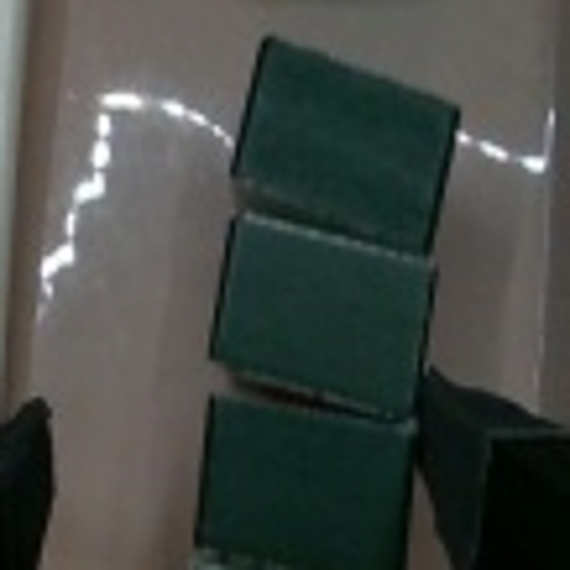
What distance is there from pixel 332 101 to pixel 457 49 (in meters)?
0.047

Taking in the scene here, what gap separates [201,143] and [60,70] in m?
0.037

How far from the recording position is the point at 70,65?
19.1 cm

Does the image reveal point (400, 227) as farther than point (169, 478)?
No

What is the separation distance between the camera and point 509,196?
17.7 cm

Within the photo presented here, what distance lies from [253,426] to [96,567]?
0.057 m

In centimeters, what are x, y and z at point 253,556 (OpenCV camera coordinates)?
(-0.5, 3.5, 14.1)

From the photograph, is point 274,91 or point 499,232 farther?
point 499,232

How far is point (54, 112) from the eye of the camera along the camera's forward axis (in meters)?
0.190

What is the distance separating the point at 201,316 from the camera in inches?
7.12

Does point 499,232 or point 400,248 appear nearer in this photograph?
point 400,248

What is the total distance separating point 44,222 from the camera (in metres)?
0.187

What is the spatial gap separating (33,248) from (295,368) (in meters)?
0.077

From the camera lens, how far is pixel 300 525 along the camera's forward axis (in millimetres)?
140

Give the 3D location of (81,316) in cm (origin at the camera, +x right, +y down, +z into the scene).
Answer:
(-4.7, 0.5, 18.4)

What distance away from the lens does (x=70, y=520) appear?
0.586 feet

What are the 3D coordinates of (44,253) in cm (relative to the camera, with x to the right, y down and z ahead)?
(-5.6, -0.6, 18.7)

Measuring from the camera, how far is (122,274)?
18.4cm

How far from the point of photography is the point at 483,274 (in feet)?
0.575

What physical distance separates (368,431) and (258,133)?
0.142 feet

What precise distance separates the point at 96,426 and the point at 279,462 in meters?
0.057
